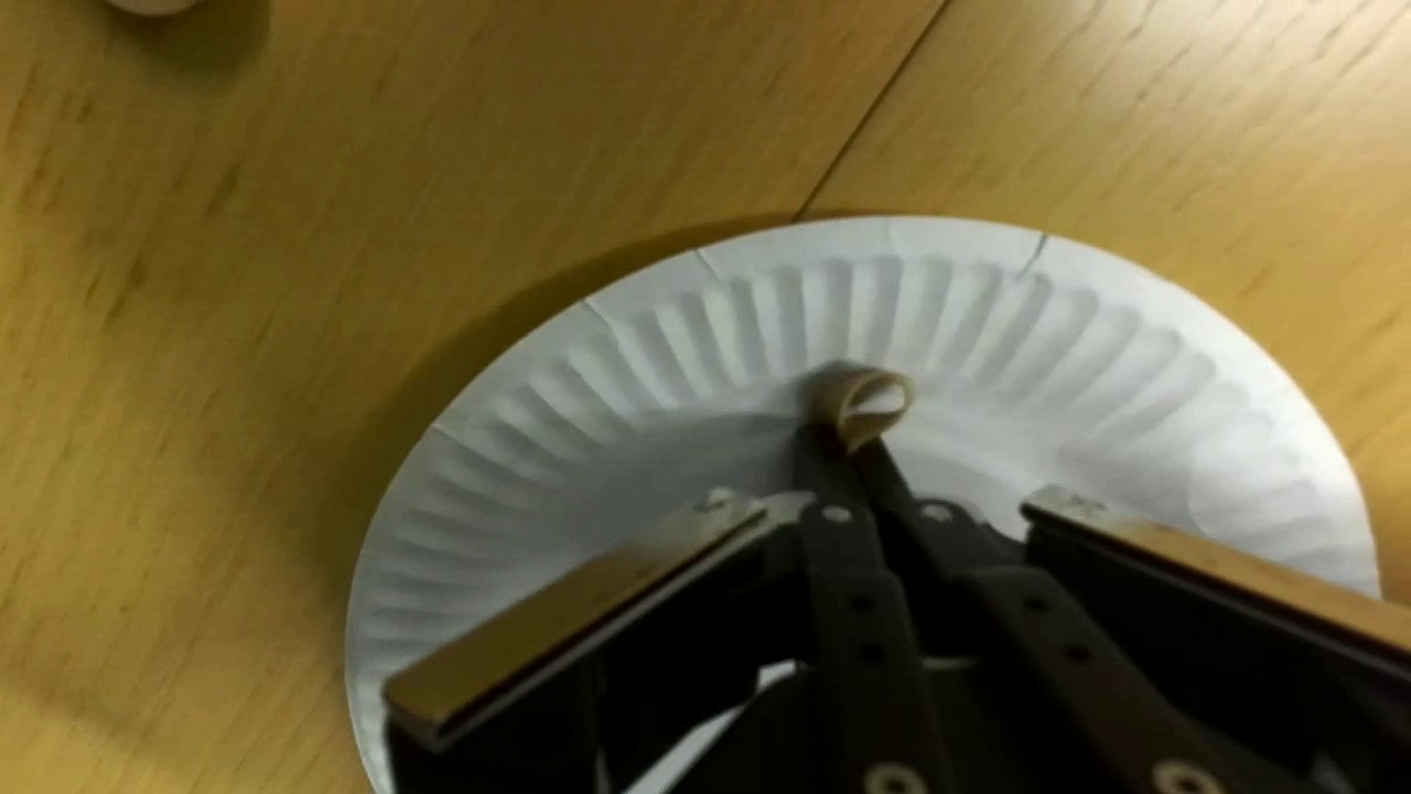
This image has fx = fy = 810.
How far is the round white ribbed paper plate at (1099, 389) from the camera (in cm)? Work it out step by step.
Physical size ≈ 19.3 cm
Edge pixels: (361, 555), (1281, 369)
Apparent size = sqrt((1281 - 361)^2 + (555 - 369)^2) = 939 px
Distance = focal length * physical size / apparent size = 810 * 19.3 / 939 = 16.6 cm
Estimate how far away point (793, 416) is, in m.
0.167
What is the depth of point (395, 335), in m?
0.170
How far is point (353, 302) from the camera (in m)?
0.168
